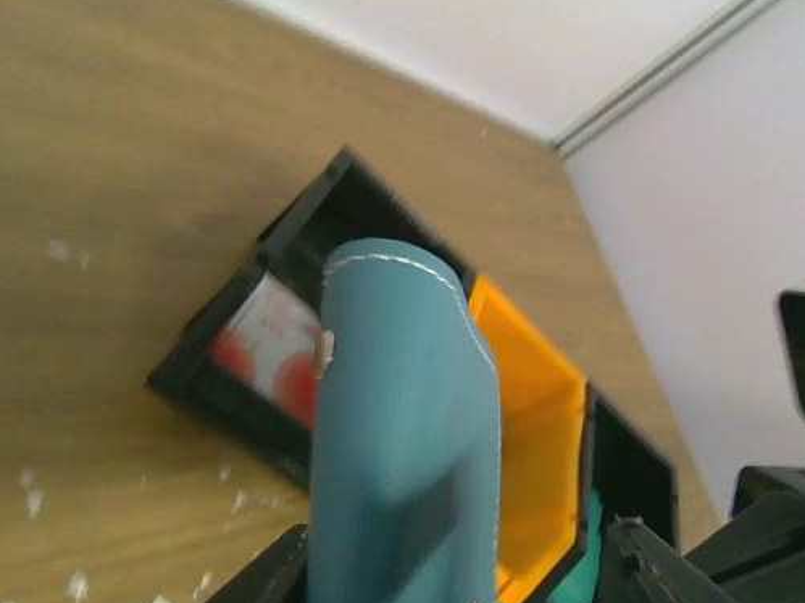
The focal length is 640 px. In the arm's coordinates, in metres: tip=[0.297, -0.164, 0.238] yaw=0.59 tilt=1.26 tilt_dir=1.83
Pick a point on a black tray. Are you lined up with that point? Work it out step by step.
Black tray: pixel (294, 223)
Where the gripper would land if it went straight down: below the picture
Error right in the picture: about 0.024 m
Error up in the picture: about 0.215 m
Picture right, in the arm's axes = (cos(yaw), sin(yaw)) = (cos(0.59), sin(0.59)) = (0.831, 0.556)
Picture up, in the arm's axes = (-sin(yaw), cos(yaw)) = (-0.556, 0.831)
Move = error right * picture right + error up * picture up = 0.024 * (0.831, 0.556) + 0.215 * (-0.556, 0.831) = (-0.100, 0.192) m
New position = tip + move = (0.297, -0.164) + (-0.100, 0.192) = (0.197, 0.028) m
Distance to move = sqrt((-0.100)^2 + 0.192^2) = 0.216 m
Lined up (within 0.02 m)? 0.216 >= 0.02, so no
